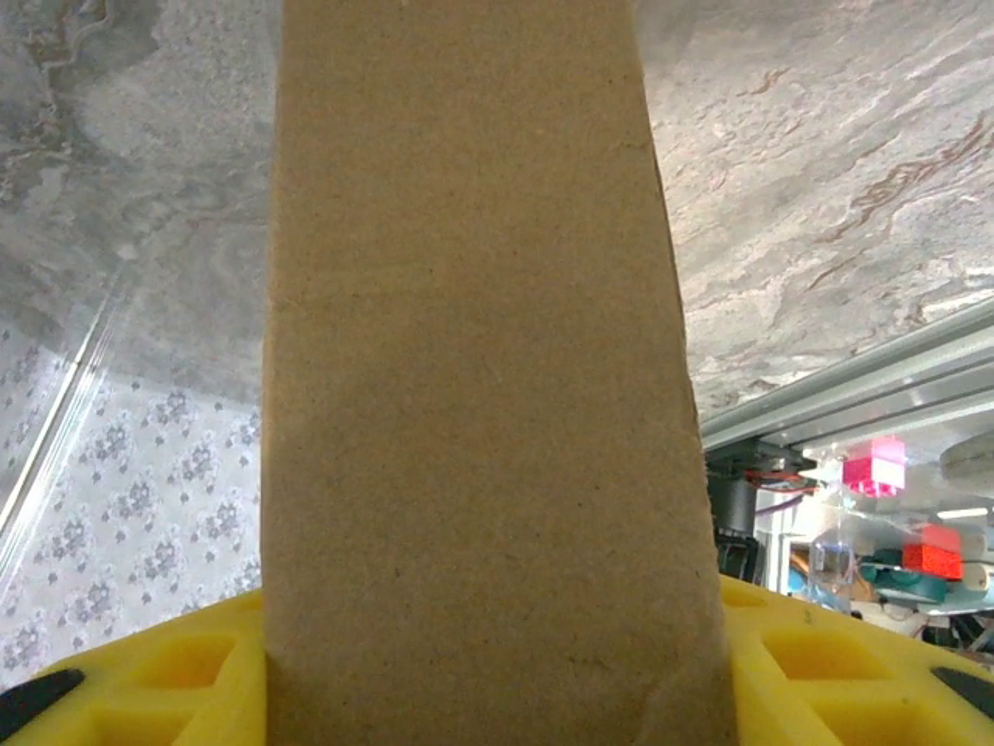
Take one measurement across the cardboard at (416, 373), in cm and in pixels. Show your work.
Physical span ≈ 5.1 cm
Opposite edges: (264, 373), (687, 373)
Span in the image = 687 − 264 = 423 px
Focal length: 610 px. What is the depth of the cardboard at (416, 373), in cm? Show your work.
Distance from the camera = focal length × physical span / span in the image = 610 × 5.1 / 423 = 7.4 cm
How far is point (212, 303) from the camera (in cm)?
47.7
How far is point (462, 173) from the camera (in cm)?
7.8
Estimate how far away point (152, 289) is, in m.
0.478
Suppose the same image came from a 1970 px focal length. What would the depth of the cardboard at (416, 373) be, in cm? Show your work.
Distance from the camera = focal length × physical span / span in the image = 1970 × 5.1 / 423 = 23.8 cm
